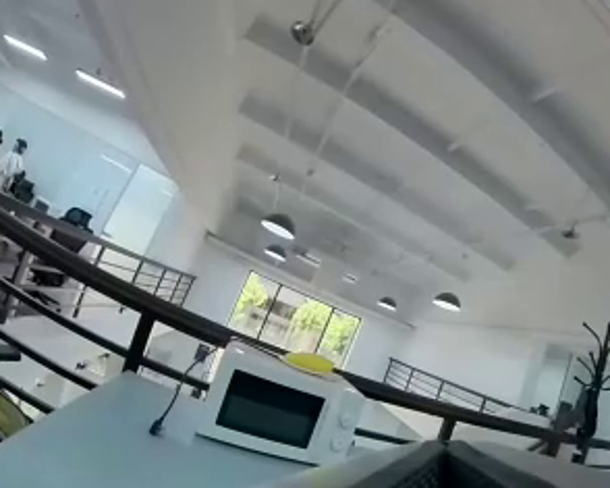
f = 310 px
Comparing the spot at [308, 248] with the spot at [391, 5], the nearer to the camera is the spot at [391, 5].
The distance between the lens and the spot at [465, 260] is 5.92 m.
Depth comparison of the spot at [480, 283] and the spot at [523, 34]: the farther is the spot at [480, 283].
The spot at [324, 92] and the spot at [480, 283] are 4.73 m apart.
From the lens, the spot at [324, 92] is about 4.02 m away.
The estimated depth of the spot at [276, 333] from the camera is 6.86 m.
Measured in 3D, the distance from the spot at [523, 34] to the spot at [391, 5] is 1.06 m.
